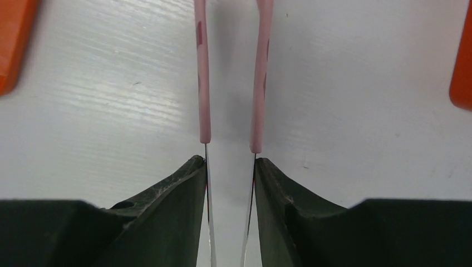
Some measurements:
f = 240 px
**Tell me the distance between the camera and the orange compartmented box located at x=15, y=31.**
6 inches.

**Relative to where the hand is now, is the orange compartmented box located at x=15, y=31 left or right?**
Left.

